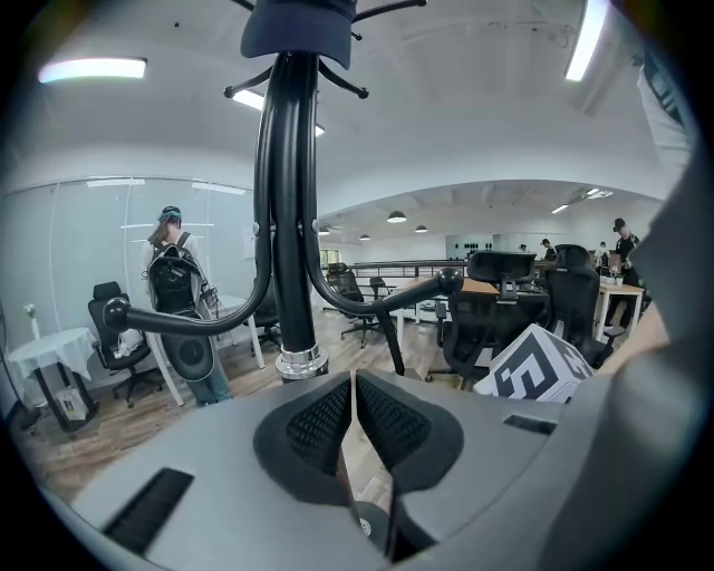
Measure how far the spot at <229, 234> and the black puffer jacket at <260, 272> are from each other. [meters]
not visible
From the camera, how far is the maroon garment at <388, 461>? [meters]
no maroon garment visible
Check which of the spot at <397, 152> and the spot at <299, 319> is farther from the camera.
spot at <397, 152>
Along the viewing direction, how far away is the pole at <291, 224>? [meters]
0.13
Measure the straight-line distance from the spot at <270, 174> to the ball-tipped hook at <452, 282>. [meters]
0.17
